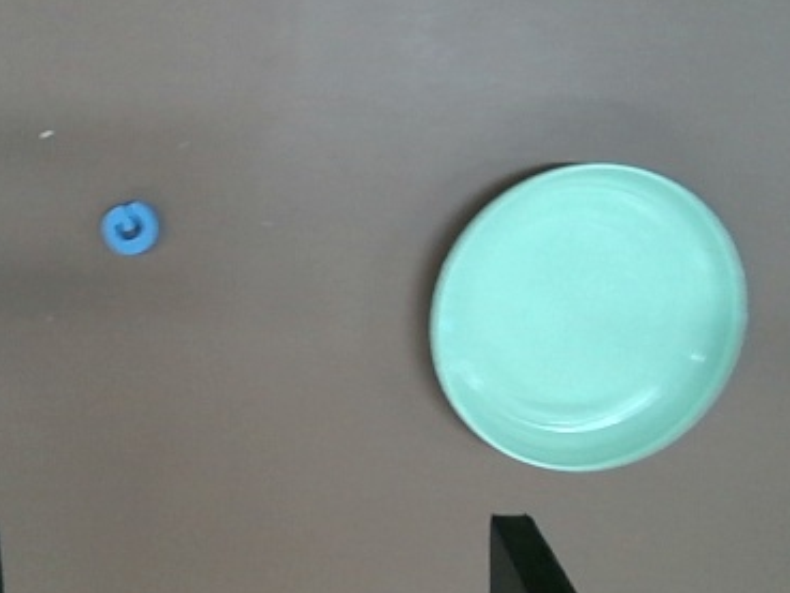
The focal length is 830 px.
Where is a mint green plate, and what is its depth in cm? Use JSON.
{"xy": [587, 322], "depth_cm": 53.6}
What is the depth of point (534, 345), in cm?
53.6
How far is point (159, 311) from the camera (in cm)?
51.7
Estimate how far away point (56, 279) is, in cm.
50.9
